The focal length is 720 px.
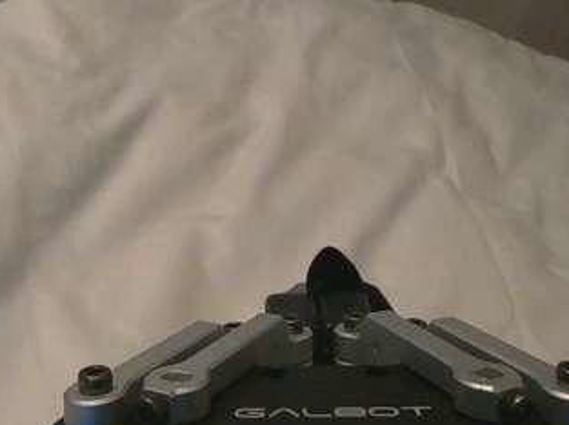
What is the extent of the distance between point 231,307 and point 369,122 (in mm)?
358

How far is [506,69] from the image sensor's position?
116.2cm

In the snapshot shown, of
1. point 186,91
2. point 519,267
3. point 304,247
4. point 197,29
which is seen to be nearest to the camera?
point 304,247

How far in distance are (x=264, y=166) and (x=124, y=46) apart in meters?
0.20

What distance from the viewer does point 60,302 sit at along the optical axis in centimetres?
37.9

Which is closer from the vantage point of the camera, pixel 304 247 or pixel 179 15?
pixel 304 247

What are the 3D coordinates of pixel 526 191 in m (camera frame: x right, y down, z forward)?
(0.248, -0.023, 0.741)

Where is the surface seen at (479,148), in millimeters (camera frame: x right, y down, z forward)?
(214, -72, 791)

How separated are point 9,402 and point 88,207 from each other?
167mm

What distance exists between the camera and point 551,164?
844 millimetres

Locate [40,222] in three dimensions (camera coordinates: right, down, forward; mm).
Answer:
(-142, 5, 417)

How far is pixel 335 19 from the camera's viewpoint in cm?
102.8

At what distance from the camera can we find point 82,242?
1.409 feet

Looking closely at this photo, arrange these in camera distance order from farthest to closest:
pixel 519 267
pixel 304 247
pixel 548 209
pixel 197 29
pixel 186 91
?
pixel 197 29 > pixel 548 209 > pixel 186 91 > pixel 519 267 > pixel 304 247

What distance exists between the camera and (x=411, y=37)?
114.2cm

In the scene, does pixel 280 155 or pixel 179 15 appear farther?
pixel 179 15

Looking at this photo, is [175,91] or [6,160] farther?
[175,91]

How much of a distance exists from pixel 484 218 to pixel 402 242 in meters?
0.11

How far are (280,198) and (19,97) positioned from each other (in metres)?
0.20

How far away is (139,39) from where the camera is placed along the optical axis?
27.78 inches

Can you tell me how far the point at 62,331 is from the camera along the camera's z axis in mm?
361

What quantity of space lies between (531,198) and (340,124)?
0.689 feet

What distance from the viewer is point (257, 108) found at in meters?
0.67
